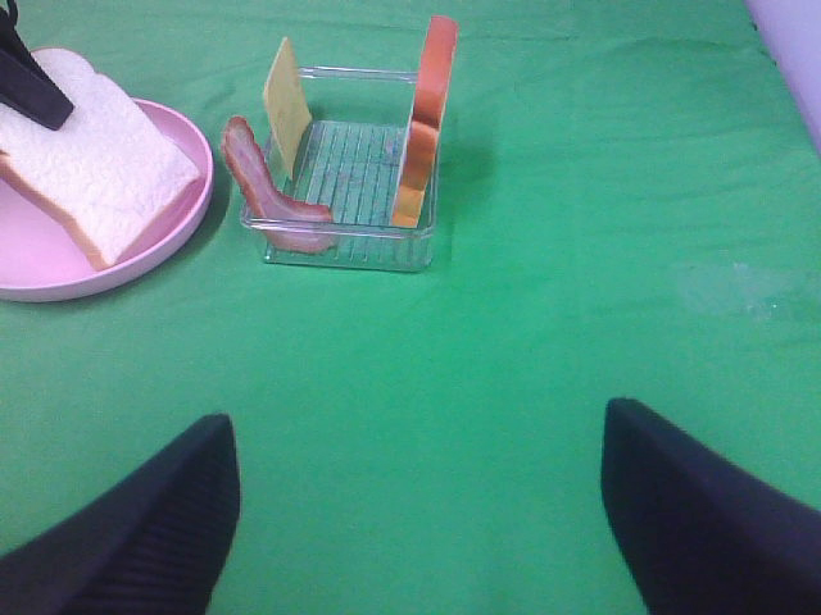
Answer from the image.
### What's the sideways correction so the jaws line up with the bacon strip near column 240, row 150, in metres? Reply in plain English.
0.106 m left, roughly.

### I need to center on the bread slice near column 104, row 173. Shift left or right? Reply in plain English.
My answer: left.

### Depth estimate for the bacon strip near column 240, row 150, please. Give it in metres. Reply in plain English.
That's 0.429 m.

